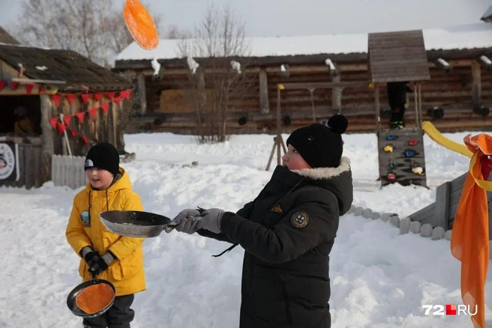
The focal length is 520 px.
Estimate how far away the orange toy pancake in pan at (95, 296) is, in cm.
301.6
